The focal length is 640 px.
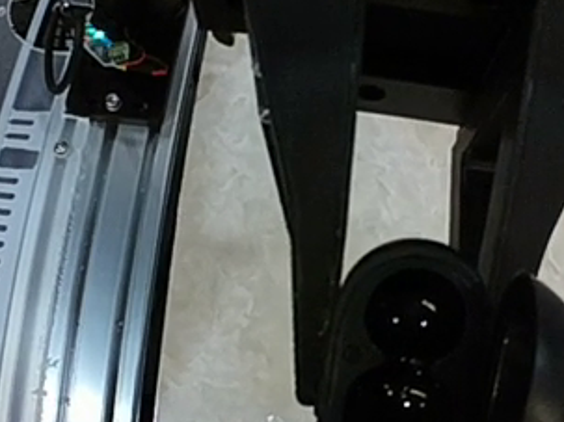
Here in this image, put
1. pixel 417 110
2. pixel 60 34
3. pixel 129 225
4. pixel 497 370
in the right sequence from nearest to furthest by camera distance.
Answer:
pixel 497 370
pixel 417 110
pixel 129 225
pixel 60 34

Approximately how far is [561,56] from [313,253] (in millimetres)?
52

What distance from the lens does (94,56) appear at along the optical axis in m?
0.406

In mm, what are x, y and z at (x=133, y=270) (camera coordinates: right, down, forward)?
(-94, 37, 393)

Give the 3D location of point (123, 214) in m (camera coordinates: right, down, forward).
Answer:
(-0.103, 0.002, 0.405)

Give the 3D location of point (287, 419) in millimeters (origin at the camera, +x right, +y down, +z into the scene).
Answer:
(2, 126, 372)

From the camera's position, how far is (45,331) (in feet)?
1.223

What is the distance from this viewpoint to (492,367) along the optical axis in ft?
0.289

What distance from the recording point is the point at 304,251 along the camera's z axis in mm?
102

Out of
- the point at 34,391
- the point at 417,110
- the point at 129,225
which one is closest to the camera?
the point at 417,110

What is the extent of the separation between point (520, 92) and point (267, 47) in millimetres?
41

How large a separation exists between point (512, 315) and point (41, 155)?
1.264ft

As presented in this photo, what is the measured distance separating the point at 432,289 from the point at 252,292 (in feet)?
1.021

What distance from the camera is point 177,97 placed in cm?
43.9

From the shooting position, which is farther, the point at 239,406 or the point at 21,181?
the point at 21,181

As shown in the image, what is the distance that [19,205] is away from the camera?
0.399m

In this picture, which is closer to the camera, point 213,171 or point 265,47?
point 265,47

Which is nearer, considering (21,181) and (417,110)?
(417,110)

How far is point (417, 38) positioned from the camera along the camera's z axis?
0.134 metres

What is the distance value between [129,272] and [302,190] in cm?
31.1

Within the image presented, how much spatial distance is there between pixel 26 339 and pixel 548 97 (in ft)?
1.160

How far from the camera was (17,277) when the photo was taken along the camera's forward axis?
0.382 m

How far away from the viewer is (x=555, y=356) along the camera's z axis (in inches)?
2.86
